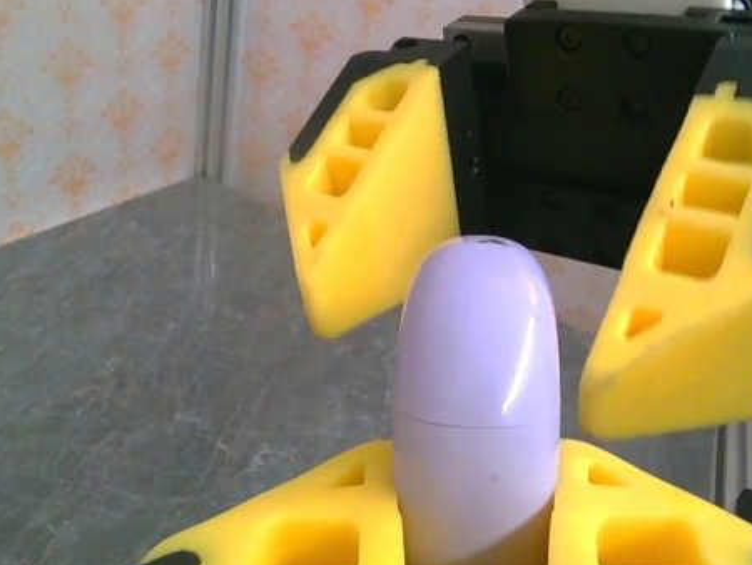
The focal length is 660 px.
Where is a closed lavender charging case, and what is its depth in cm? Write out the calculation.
Location: (475, 412)
Edge pixels: (393, 418), (558, 418)
Size in the image = 558 - 393 = 165 px
Actual size ≈ 1.8 cm
Depth = focal length × actual size / size in the image = 660 × 1.8 / 165 = 7.2 cm
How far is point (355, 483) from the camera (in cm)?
7.9
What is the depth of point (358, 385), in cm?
58.3
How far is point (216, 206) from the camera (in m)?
0.816
